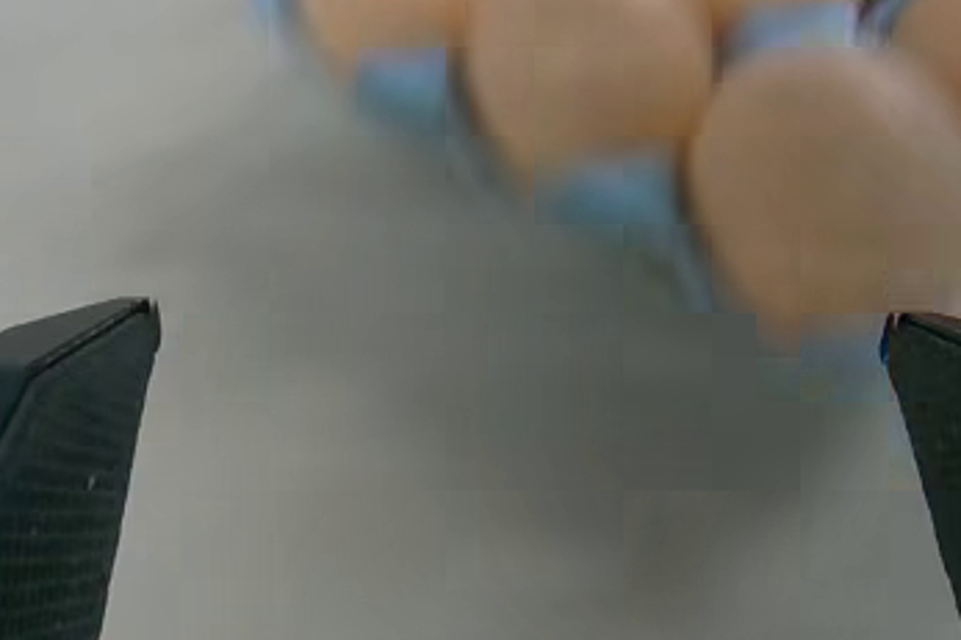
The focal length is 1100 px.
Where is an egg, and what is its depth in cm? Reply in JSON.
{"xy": [591, 59], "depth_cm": 16.3}
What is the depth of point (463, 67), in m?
0.182
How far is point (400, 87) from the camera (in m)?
0.179
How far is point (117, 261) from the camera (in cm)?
19.9
